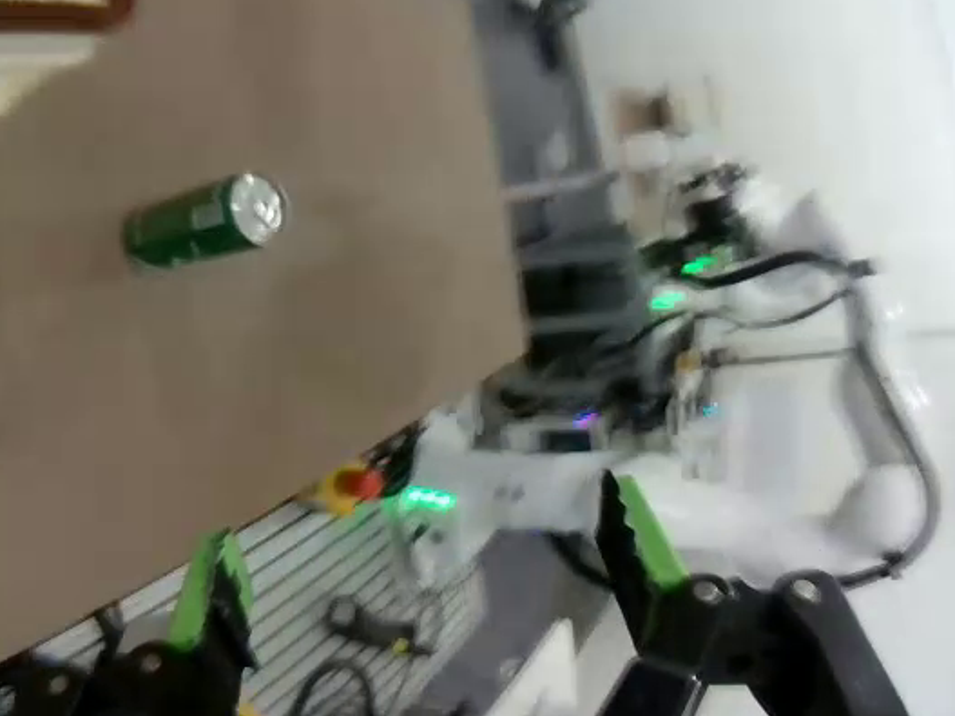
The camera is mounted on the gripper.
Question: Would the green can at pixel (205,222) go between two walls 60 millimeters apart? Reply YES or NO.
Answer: YES

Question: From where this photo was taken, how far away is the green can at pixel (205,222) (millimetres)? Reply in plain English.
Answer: Estimated at 413 millimeters.

